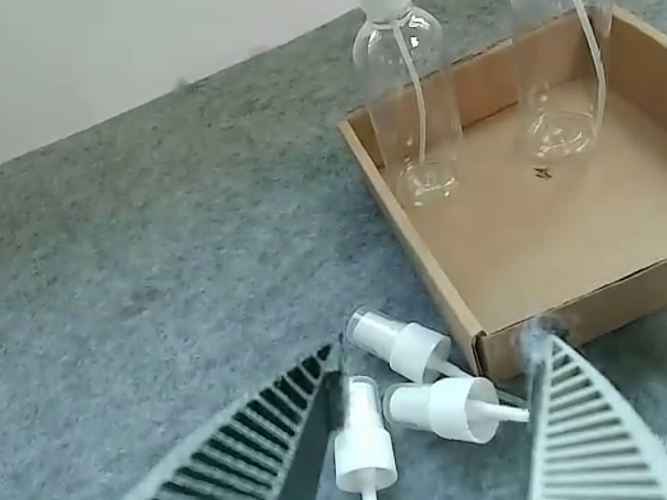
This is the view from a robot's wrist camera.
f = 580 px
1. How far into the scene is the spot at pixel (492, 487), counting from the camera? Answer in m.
~0.21 meters.
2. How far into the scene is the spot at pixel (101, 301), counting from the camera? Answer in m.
~0.33 meters.
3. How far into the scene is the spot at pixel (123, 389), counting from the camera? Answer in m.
~0.29 meters.
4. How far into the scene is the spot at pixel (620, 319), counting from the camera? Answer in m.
~0.22 meters.
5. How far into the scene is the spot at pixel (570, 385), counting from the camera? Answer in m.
~0.10 meters.
